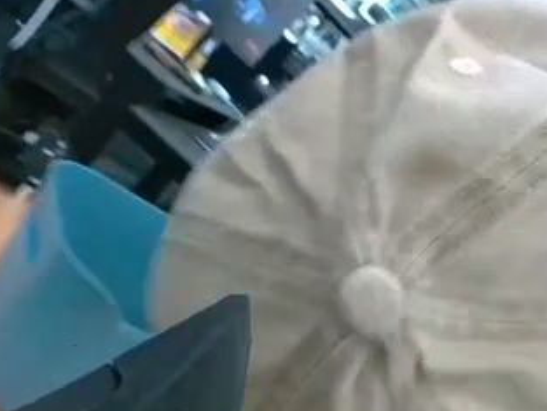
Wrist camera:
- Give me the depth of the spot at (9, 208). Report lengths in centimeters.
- 63.8 cm
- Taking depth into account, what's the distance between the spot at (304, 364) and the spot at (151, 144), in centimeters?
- 108.9 cm
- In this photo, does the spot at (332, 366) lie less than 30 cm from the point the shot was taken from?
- yes
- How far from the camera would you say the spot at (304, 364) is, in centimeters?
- 15.7 cm
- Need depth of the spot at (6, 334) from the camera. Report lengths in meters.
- 0.393 m
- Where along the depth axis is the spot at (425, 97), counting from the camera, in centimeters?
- 16.6 cm
